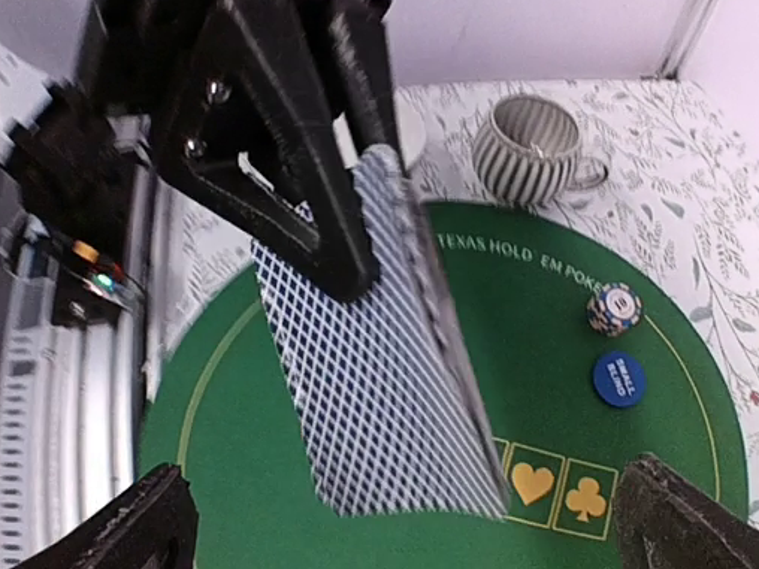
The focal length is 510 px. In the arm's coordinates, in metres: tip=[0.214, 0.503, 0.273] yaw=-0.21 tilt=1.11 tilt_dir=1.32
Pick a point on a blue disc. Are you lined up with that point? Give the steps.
Blue disc: at (620, 380)
Spot straight below the gripper: (397, 513)
Offset right in the picture ≈ 0.196 m
Offset up in the picture ≈ 0.122 m
Picture right, in the arm's axes = (cos(yaw), sin(yaw)) = (cos(-0.21), sin(-0.21)) = (0.978, -0.208)
Picture up, in the arm's axes = (-sin(yaw), cos(yaw)) = (0.208, 0.978)
Move = offset right · picture right + offset up · picture up = 0.196 · (0.978, -0.208) + 0.122 · (0.208, 0.978) = (0.217, 0.079) m
Target = tip + move = (0.214, 0.503) + (0.217, 0.079) = (0.431, 0.582) m
Distance to move = √(0.217² + 0.079²) = 0.231 m
Lined up (within 0.02 m)? 0.231 ≥ 0.02, so no
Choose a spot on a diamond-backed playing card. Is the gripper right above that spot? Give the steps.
Diamond-backed playing card: at (381, 383)
Spot straight below the gripper: (397, 513)
Offset right in the picture ≈ -0.004 m
Offset up in the picture ≈ 0.031 m
Picture right, in the arm's axes = (cos(yaw), sin(yaw)) = (cos(-0.21), sin(-0.21)) = (0.978, -0.208)
Picture up, in the arm's axes = (-sin(yaw), cos(yaw)) = (0.208, 0.978)
Move = offset right · picture right + offset up · picture up = -0.004 · (0.978, -0.208) + 0.031 · (0.208, 0.978) = (0.003, 0.031) m
Target = tip + move = (0.214, 0.503) + (0.003, 0.031) = (0.217, 0.534) m
Distance to move = √(0.003² + 0.031²) = 0.031 m
Lined up (within 0.02 m)? 0.031 ≥ 0.02, so no
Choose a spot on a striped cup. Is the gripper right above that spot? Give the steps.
Striped cup: at (531, 162)
Spot straight below the gripper: (397, 513)
Offset right in the picture ≈ 0.128 m
Offset up in the picture ≈ 0.294 m
Picture right, in the arm's axes = (cos(yaw), sin(yaw)) = (cos(-0.21), sin(-0.21)) = (0.978, -0.208)
Picture up, in the arm's axes = (-sin(yaw), cos(yaw)) = (0.208, 0.978)
Move = offset right · picture right + offset up · picture up = 0.128 · (0.978, -0.208) + 0.294 · (0.208, 0.978) = (0.186, 0.261) m
Target = tip + move = (0.214, 0.503) + (0.186, 0.261) = (0.400, 0.764) m
Distance to move = √(0.186² + 0.261²) = 0.320 m
Lined up (within 0.02 m)? 0.320 ≥ 0.02, so no
